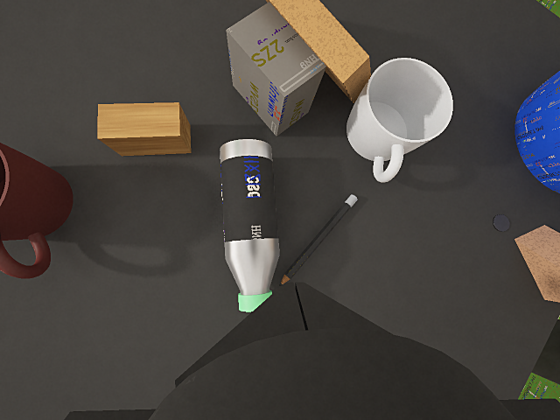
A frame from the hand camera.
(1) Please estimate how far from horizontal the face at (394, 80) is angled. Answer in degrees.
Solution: 87 deg
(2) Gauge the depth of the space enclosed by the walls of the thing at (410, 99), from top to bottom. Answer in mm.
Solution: 63 mm
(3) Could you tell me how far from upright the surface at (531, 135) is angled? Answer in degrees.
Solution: 11 deg
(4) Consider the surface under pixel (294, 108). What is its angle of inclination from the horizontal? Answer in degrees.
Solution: 90 deg
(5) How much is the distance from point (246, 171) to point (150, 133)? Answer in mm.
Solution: 90 mm
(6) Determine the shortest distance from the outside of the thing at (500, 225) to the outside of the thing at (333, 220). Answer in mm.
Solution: 158 mm
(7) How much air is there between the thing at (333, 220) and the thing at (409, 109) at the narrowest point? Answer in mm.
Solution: 26 mm
